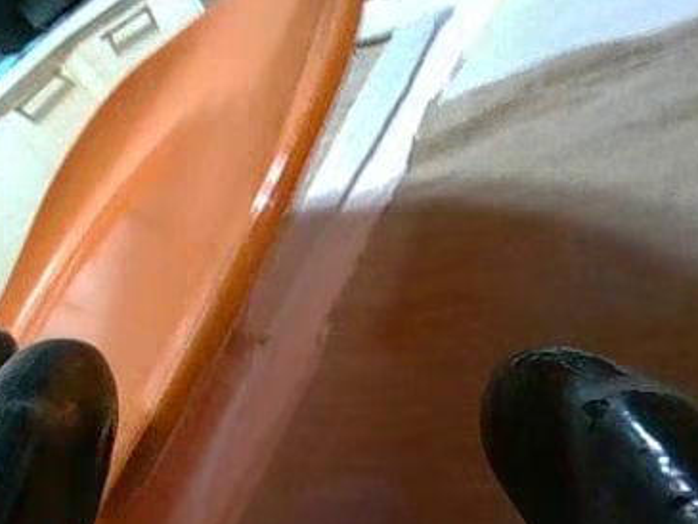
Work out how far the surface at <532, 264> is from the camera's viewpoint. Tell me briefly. Looks like 17.6 cm.
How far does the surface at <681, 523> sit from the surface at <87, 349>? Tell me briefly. Approximately 6.5 cm.
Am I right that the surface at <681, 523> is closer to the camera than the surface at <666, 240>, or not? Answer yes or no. yes
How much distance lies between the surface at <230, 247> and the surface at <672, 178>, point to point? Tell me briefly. Roughly 9.9 cm in a straight line.
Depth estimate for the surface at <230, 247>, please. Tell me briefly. Close to 12.8 cm.
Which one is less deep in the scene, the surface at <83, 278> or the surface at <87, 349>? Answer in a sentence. The surface at <87, 349> is nearer the lens.
